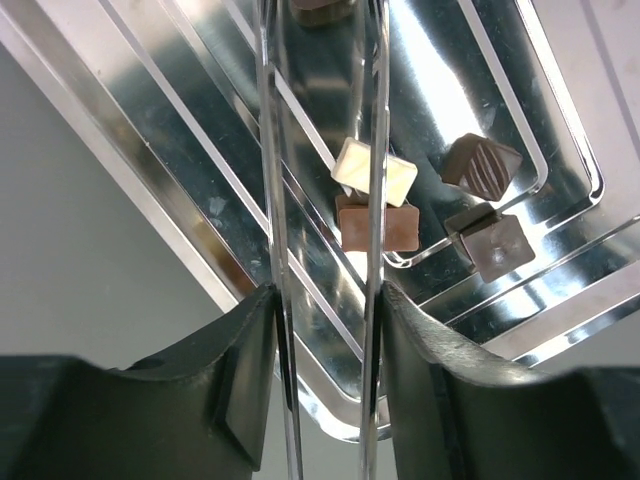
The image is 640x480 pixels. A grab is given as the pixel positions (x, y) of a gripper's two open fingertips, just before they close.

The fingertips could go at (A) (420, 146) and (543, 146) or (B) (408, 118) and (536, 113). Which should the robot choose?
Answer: A

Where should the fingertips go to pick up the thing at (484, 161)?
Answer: [[432, 148], [521, 185]]

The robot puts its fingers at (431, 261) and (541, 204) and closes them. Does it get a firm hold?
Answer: Yes

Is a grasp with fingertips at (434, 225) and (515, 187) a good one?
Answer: No

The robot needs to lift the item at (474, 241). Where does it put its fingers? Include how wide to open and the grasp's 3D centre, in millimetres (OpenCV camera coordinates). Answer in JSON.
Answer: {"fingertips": [[445, 265], [534, 215]], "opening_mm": 50, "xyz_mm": [83, 0, 197]}

